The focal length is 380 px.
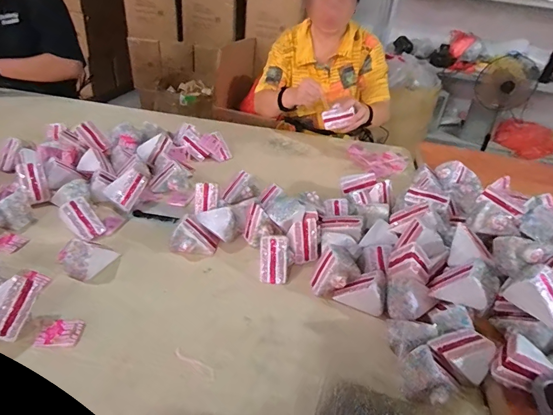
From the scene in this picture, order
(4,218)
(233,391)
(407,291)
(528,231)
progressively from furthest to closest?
(4,218) > (528,231) > (407,291) > (233,391)

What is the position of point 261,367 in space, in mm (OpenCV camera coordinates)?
(-22, 246, 590)

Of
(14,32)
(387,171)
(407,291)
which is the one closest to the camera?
(407,291)

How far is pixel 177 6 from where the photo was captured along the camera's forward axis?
2.352 meters

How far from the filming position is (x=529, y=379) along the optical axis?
0.529 m

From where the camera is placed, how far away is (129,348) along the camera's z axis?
0.609m

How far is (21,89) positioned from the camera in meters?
1.521

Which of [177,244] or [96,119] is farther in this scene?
[96,119]

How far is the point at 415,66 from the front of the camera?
8.496 ft

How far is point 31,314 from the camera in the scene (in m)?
0.638

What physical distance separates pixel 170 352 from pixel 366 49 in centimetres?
118.3

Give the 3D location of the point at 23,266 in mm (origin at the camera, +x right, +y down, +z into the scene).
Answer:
(-478, 111, 723)

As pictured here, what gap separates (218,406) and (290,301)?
22.6cm

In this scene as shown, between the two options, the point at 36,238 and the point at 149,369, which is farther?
the point at 36,238

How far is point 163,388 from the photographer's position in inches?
22.03

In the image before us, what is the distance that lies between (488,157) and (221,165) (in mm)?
1002

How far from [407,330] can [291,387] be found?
20.3 centimetres

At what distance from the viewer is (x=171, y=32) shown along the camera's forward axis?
95.62 inches

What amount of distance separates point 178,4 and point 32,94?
3.980 feet

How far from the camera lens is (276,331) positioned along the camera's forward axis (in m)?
0.645

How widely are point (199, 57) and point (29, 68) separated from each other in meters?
1.170

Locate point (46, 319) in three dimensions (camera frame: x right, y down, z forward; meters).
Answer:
(-0.389, 0.188, 0.645)

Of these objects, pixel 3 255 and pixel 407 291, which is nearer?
pixel 407 291
